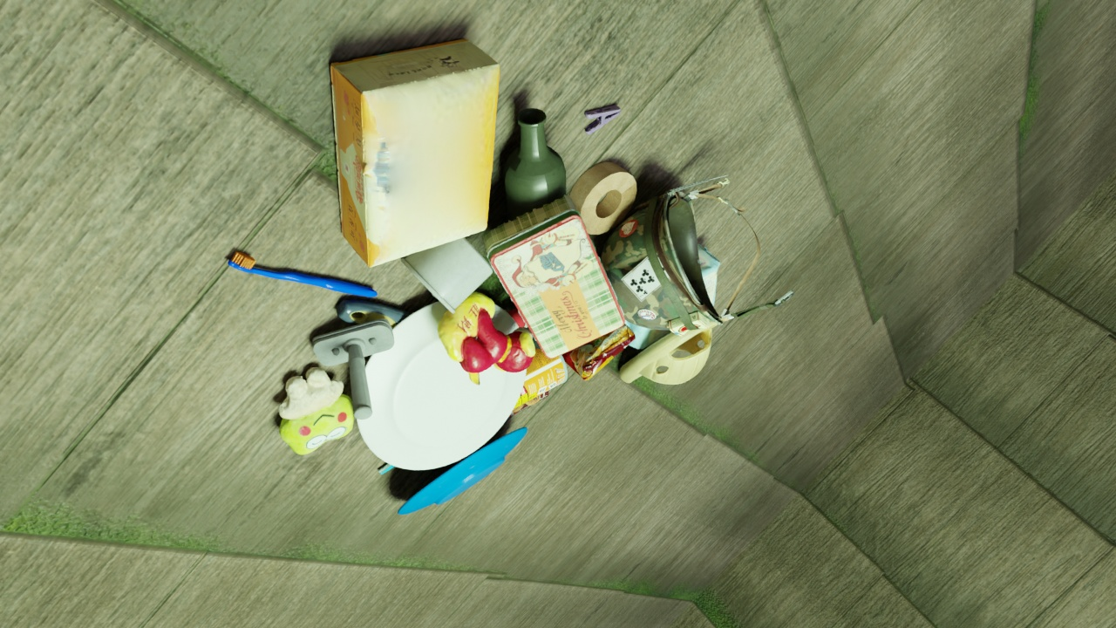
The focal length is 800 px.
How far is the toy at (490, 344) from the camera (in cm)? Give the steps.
Edges: (462, 303), (525, 371)
Physical size ≈ 11.2 cm
Size in pixels = √((525 - 462)² + (371 - 303)²) = 93 px
Distance = focal length · physical size / size in pixels = 800 · 11.2 / 93 = 96.3 cm
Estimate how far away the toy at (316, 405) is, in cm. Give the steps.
Edges: (280, 435), (351, 399)
Physical size ≈ 9.4 cm
Size in pixels = √((351 - 280)² + (435 - 399)²) = 80 px
Distance = focal length · physical size / size in pixels = 800 · 9.4 / 80 = 94.0 cm
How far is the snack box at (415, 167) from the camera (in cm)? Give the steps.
Edges: (415, 48), (415, 253)
Physical size ≈ 20.2 cm
Size in pixels = 253 - 48 = 205 px
Distance = focal length · physical size / size in pixels = 800 · 20.2 / 205 = 78.8 cm
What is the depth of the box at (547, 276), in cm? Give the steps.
Edges: (524, 214), (584, 344)
Physical size ≈ 16.9 cm
Size in pixels = √((584 - 524)² + (344 - 214)²) = 143 px
Distance = focal length · physical size / size in pixels = 800 · 16.9 / 143 = 94.5 cm
